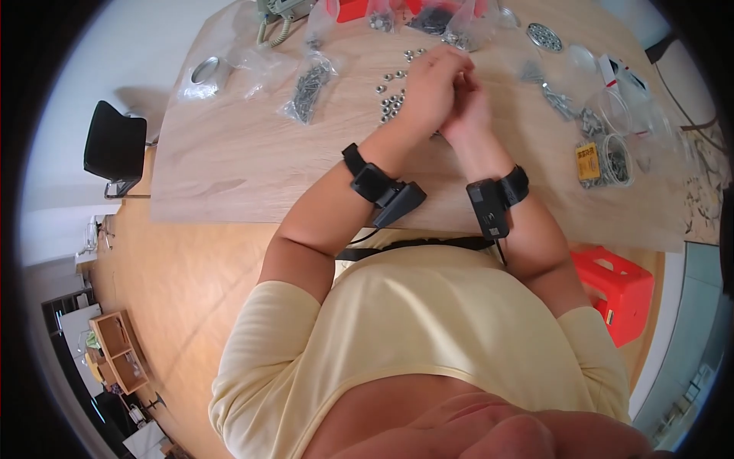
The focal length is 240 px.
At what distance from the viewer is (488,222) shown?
23.9cm

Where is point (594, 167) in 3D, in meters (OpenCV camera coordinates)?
(0.327, -0.114, 0.234)

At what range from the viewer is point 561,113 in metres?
0.271

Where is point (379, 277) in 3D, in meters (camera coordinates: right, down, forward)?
(-0.002, 0.035, 0.228)

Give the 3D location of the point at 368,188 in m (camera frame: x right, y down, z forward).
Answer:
(-0.015, -0.058, 0.253)

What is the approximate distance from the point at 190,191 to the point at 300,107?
326 millimetres

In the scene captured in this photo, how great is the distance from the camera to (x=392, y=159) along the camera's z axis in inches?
9.43

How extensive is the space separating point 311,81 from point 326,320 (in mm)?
384

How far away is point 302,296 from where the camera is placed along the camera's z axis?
22.8cm

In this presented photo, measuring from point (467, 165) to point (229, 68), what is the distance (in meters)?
0.570

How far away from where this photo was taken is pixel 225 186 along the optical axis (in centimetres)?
38.2

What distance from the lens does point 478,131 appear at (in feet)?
0.776

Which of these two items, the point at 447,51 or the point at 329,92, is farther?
the point at 329,92

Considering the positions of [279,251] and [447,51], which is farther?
[279,251]

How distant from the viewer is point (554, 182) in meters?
0.297

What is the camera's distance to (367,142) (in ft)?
0.802

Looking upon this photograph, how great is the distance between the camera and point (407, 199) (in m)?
0.274

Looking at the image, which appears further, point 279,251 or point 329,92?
point 329,92

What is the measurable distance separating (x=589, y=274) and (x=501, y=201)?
819 mm

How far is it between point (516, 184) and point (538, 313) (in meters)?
0.147

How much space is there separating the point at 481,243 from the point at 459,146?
17.5 centimetres
